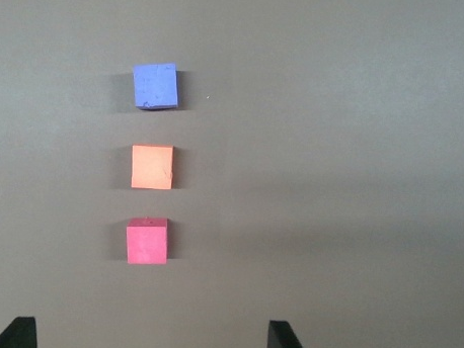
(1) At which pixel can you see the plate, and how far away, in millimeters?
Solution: I can't answer that: there isn't a plate in the photo.
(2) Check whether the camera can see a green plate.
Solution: No
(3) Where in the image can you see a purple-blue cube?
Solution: <156, 86>
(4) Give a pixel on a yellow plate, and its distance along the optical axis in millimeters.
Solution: I can't tell, because I don't see any yellow plate.
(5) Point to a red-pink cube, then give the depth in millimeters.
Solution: <148, 241>, 601 mm
